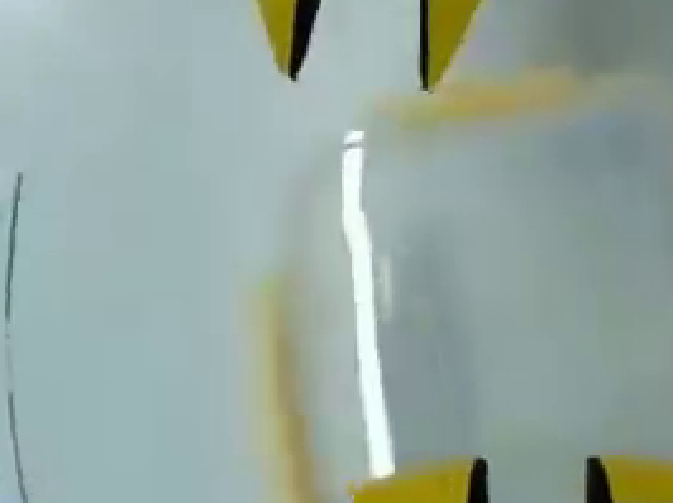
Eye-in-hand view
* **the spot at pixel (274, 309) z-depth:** 10 inches
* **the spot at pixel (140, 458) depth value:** 11 inches
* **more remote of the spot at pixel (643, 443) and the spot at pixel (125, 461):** The spot at pixel (125, 461)
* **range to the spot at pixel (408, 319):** 9 inches
